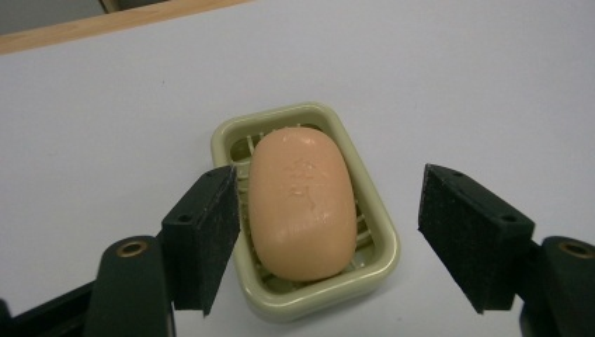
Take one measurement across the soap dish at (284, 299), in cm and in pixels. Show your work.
Actual size: about 12.2 cm
Edge pixels: (265, 111), (334, 303)
Size in the image = sqrt((334 - 265)^2 + (303 - 111)^2) = 204 px
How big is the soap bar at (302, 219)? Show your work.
Actual size: about 8.3 cm
Edge pixels: (302, 128), (302, 280)
Size in the image = 280 - 128 = 152 px
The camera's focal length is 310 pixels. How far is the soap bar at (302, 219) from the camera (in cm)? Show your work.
Distance from the camera = focal length * actual size / size in the image = 310 * 8.3 / 152 = 16.9 cm
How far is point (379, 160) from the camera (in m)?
0.221
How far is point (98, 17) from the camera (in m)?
0.301
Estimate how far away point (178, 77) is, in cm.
26.0
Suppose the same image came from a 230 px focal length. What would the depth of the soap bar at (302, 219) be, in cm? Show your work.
Distance from the camera = focal length * actual size / size in the image = 230 * 8.3 / 152 = 12.6 cm
